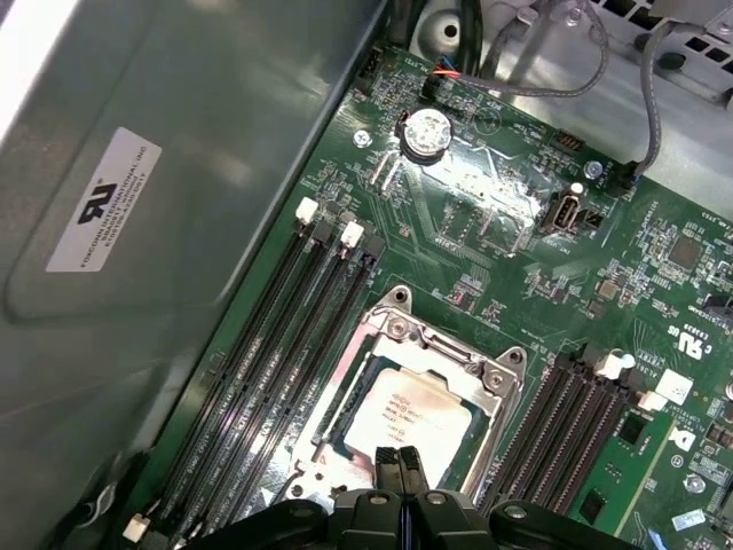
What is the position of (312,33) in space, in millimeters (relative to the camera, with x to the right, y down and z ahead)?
(-16, -77, 139)

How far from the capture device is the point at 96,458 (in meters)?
0.155

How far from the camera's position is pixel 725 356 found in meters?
0.193

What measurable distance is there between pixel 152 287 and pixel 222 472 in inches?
4.08

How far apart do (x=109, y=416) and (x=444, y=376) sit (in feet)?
0.403

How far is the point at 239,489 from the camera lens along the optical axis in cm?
19.2

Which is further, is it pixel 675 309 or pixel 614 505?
pixel 675 309

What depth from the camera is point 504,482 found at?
190mm

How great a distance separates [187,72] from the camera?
0.298 feet

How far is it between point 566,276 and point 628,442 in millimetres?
70

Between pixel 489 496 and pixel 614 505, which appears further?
pixel 489 496

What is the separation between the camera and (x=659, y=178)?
208 millimetres

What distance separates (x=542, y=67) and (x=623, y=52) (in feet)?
0.126

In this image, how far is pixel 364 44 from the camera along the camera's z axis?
0.191 metres

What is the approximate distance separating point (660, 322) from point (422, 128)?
13.2 centimetres

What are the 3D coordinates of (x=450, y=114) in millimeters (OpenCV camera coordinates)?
(37, -73, 196)

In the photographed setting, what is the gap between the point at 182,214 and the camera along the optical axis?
0.396 feet

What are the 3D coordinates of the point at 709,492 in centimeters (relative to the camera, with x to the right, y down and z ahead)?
(14.7, 9.0, 19.2)

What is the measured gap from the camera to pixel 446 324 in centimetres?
19.4

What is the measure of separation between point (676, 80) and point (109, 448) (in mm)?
287
